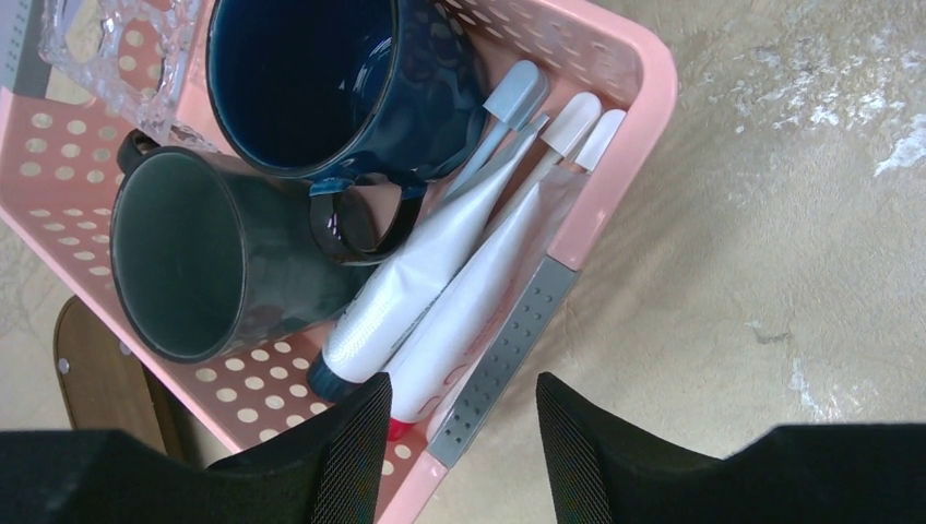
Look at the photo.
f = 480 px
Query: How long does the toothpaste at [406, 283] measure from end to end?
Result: 6.5 in.
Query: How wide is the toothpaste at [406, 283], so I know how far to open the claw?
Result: 1.0 in.
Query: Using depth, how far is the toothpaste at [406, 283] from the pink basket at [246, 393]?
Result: 3.7 in.
